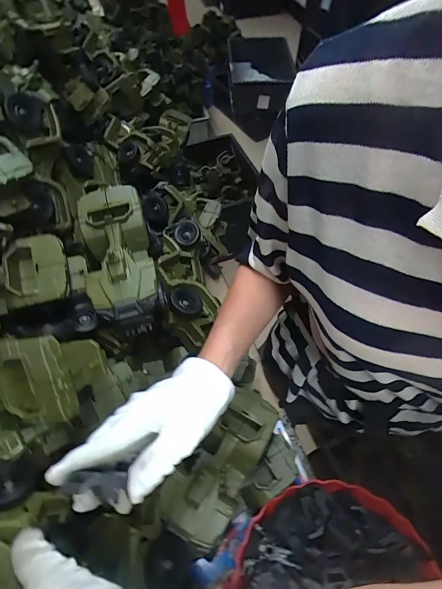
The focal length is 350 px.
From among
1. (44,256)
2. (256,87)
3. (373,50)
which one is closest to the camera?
(373,50)

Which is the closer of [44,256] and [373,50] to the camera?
[373,50]

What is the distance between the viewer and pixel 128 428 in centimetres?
28.0

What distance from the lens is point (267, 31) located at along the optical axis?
2032 millimetres

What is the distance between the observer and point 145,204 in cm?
61.3

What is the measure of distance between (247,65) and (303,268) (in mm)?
1976

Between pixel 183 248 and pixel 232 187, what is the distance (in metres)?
0.966

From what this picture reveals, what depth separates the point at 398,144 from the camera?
18.4 centimetres

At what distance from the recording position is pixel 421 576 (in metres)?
0.410

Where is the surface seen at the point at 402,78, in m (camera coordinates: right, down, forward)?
(0.092, -0.110, 0.176)

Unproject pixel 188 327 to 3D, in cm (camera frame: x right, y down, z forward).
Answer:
(-4.3, 4.3, 45.1)

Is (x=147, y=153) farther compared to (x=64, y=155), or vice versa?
(x=147, y=153)

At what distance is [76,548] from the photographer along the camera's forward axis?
337 millimetres

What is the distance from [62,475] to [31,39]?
68.5cm

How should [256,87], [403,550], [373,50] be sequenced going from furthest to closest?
1. [256,87]
2. [403,550]
3. [373,50]

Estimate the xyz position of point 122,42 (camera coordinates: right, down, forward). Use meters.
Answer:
(-0.304, -0.780, 1.069)

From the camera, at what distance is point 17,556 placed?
0.270 metres

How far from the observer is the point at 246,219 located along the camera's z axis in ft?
4.536

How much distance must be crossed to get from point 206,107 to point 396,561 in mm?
2094

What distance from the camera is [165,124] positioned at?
2.820ft

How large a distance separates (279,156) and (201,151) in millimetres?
1304

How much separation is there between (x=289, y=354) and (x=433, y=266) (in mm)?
287

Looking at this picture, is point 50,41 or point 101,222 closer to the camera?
point 101,222
